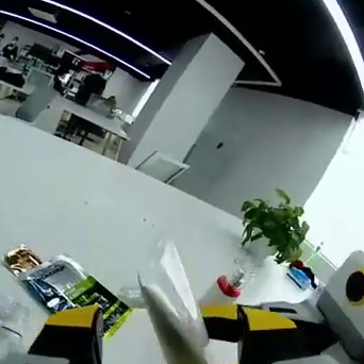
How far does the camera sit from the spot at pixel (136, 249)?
20.2 inches

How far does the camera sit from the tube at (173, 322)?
3.7 inches

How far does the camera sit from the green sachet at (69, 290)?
11.1 inches

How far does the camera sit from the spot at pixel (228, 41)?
116.4 inches

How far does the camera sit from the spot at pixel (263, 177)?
115.8 inches

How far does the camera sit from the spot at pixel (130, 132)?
127.6 inches

